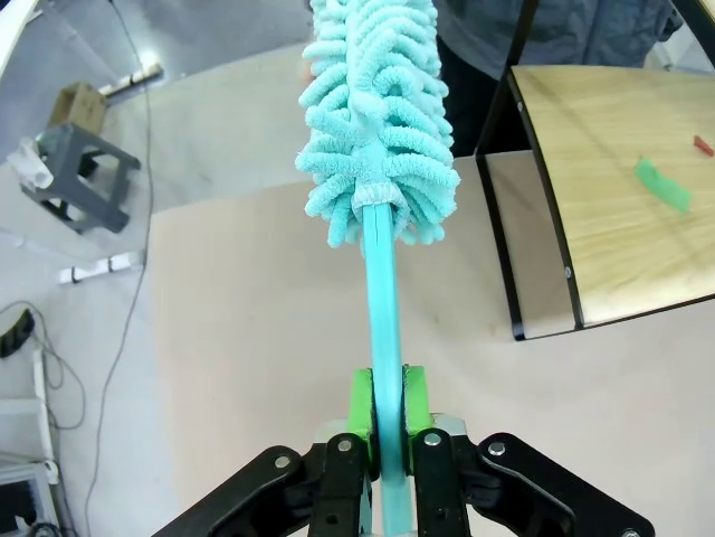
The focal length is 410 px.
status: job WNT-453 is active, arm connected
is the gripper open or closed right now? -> closed around a turquoise handle
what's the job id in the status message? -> the job id is WNT-453.
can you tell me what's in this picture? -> a black gripper with green fingertips is holding a fluffy turquoise duster upright, with a wood-topped table on the right and a grey stool and some cables on the floor to the left.
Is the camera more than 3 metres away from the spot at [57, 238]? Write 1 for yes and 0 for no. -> 0
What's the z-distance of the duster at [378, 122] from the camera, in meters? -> 0.126 metres
